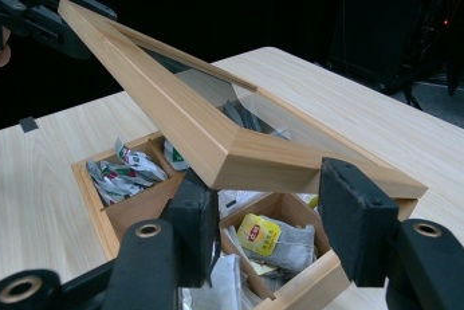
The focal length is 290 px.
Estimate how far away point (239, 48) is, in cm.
145.6
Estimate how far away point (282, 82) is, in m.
0.565
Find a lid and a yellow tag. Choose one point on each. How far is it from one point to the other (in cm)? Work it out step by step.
Lid: pixel (252, 144), depth ≈ 9.2 cm
Yellow tag: pixel (259, 232), depth ≈ 23.5 cm
Gap across the image ≈ 6.4 cm
Depth gap = 23.5 - 9.2 = 14.3 cm
Total distance = sqrt(gap across the image^2 + depth gap^2) = sqrt(6.4^2 + 14.3^2) = 15.7 cm
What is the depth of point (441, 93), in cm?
174.3
